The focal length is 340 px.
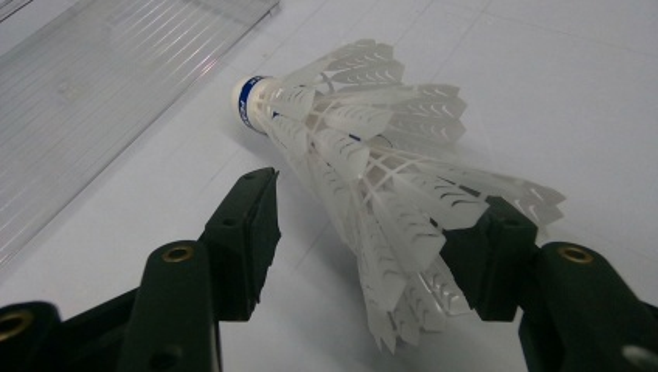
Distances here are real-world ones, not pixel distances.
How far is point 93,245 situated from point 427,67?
7.30 inches

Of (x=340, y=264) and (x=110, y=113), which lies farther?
(x=110, y=113)

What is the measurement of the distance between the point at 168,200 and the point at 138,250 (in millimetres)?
26

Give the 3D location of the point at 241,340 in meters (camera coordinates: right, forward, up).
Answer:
(-0.033, 0.126, -0.058)

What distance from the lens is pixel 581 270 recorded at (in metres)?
0.06

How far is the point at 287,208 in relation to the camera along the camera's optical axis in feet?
0.49

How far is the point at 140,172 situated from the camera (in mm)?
171

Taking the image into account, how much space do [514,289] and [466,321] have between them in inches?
2.04

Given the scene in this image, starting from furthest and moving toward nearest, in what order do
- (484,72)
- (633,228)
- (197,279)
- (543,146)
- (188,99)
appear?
(188,99) > (484,72) > (543,146) > (633,228) > (197,279)

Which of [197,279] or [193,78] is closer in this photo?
[197,279]

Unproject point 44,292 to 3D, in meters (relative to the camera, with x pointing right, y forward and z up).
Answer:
(-0.124, 0.147, -0.047)

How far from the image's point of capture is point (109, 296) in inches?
5.56

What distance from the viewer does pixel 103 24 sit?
0.24 m

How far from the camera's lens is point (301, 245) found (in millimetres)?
140

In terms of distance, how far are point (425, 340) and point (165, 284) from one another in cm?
9.2

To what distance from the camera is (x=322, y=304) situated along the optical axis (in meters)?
0.13

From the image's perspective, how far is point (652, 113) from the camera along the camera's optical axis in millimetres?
147
